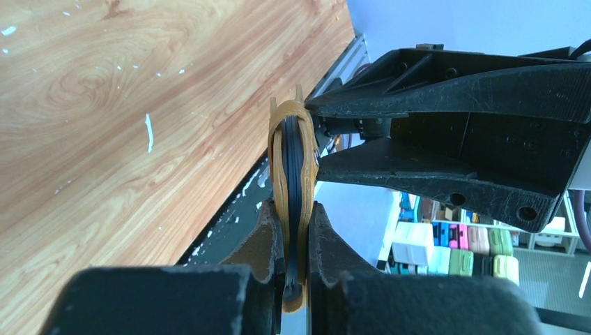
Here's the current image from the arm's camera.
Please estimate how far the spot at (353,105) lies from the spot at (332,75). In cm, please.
46.2 cm
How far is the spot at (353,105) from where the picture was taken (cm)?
14.1 cm
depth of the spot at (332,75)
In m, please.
0.576 m
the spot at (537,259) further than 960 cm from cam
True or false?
False
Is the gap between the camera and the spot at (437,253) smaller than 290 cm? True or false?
False
